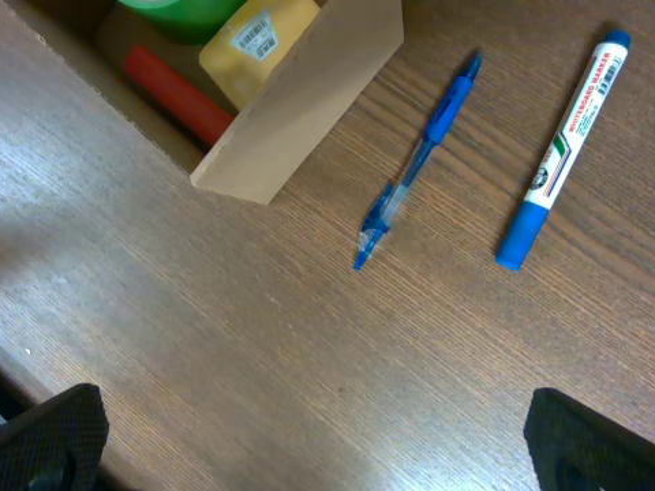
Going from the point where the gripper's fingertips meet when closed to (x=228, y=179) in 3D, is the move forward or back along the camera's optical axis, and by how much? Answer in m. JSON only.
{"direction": "forward", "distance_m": 0.121}

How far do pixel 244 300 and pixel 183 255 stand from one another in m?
0.054

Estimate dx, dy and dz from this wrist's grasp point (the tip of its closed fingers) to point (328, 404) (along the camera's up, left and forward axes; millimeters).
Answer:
(-68, -3, 190)

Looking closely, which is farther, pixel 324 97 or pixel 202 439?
pixel 202 439

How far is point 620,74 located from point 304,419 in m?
0.279

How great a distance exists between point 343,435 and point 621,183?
0.223 meters

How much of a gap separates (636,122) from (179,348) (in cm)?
31.5

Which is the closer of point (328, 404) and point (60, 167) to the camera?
point (328, 404)

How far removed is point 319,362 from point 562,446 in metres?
0.212

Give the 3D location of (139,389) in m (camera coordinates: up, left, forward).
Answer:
(-0.103, 0.135, 0.314)

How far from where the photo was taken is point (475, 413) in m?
0.267

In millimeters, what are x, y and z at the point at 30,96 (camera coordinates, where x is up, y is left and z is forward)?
(115, 228, 331)

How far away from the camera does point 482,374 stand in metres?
0.265

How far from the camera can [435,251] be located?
27.1cm

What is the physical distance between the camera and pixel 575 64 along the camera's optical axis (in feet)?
0.835

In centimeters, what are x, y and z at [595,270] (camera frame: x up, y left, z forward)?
(-1.4, -15.2, 25.3)

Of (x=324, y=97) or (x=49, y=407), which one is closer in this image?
(x=49, y=407)

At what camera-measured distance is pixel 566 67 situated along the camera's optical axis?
255 mm

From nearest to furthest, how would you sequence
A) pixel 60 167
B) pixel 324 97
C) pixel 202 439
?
pixel 324 97
pixel 202 439
pixel 60 167

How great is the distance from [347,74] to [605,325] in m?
0.201

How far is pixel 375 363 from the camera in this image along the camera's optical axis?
27.9cm

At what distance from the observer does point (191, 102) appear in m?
0.265

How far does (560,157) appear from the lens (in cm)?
24.3

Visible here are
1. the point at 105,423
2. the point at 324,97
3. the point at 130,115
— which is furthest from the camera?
the point at 324,97

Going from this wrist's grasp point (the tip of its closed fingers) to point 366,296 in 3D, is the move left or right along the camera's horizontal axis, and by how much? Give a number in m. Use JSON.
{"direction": "right", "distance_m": 0.026}

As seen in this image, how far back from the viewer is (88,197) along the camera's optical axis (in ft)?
1.054

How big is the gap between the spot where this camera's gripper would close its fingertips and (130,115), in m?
0.173
